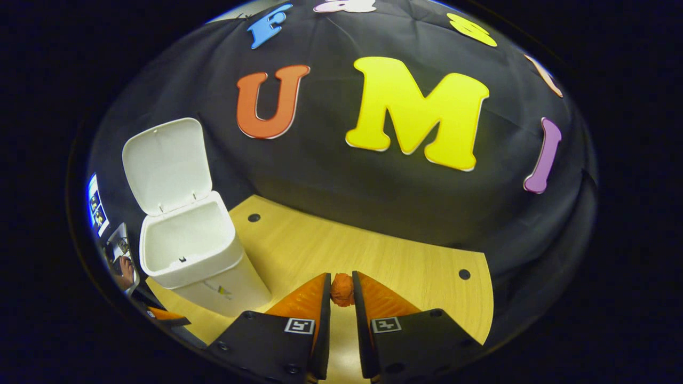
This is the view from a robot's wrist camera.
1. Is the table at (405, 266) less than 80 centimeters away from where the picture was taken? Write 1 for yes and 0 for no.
1
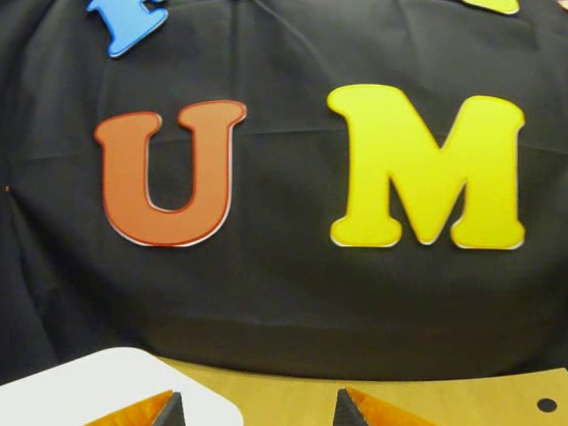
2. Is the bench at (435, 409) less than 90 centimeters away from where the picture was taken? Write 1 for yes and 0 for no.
1
